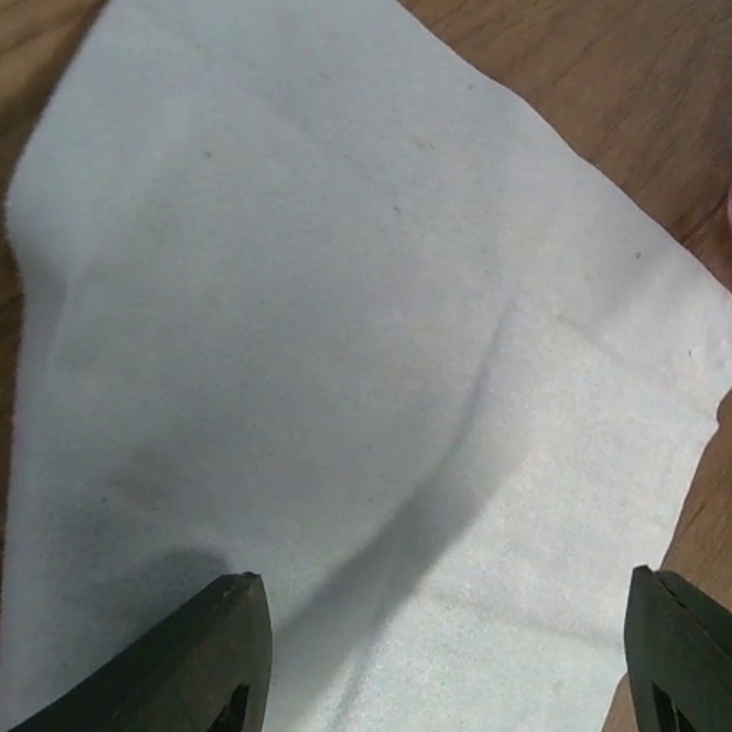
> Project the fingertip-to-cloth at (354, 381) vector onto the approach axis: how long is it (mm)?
22 millimetres.
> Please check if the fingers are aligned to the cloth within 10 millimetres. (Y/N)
N.
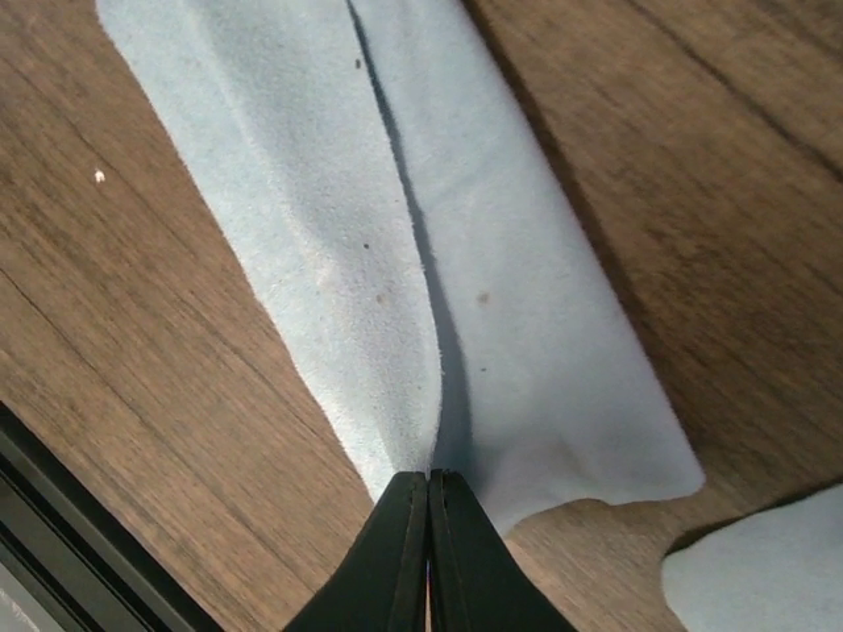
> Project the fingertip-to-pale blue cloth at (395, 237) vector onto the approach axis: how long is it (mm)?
16 millimetres.
